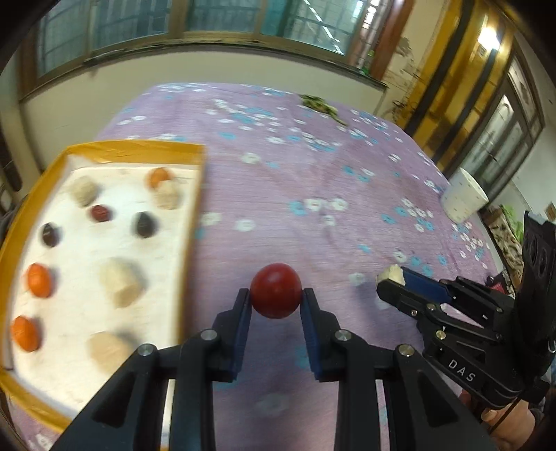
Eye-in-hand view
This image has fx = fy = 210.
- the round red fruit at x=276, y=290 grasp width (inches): 1.1
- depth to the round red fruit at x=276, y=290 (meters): 0.107
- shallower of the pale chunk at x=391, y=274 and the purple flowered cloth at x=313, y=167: pale chunk
